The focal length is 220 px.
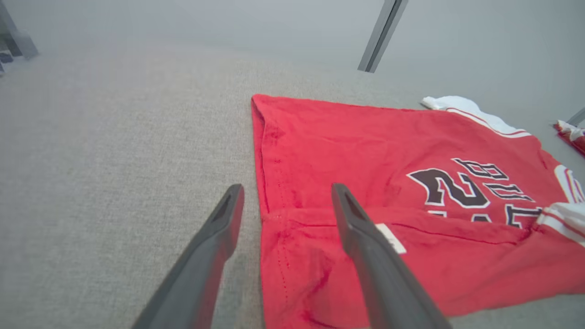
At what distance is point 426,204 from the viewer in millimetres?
192

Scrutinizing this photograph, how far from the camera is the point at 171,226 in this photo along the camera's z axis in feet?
0.50

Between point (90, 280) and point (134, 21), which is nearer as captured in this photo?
point (90, 280)

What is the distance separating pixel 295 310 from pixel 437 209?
0.490 ft

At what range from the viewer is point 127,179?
16.7 cm

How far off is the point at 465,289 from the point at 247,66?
344 millimetres

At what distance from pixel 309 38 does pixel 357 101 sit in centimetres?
43.5

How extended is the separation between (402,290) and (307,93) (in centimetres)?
27.3

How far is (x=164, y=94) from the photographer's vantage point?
241mm

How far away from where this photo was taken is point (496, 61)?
70.7 cm

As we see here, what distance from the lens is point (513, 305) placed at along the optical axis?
16.2cm

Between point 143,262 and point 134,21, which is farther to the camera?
point 134,21

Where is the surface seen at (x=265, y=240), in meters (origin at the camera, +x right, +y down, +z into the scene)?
(-0.018, 0.044, 0.148)

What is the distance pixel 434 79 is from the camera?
74.8 centimetres

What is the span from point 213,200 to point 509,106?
1.17 metres

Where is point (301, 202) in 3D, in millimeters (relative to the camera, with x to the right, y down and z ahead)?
(7, 23, 174)

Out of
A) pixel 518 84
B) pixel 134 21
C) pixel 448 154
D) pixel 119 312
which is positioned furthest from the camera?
pixel 518 84

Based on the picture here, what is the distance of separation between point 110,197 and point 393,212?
0.693ft

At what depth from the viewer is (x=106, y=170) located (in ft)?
0.56

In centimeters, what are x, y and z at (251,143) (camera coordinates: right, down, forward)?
(-4.0, -2.9, 21.3)

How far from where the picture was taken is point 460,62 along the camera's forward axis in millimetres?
710

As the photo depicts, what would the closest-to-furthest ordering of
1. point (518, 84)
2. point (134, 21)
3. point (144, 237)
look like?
point (144, 237) < point (134, 21) < point (518, 84)

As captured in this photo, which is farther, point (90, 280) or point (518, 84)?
point (518, 84)
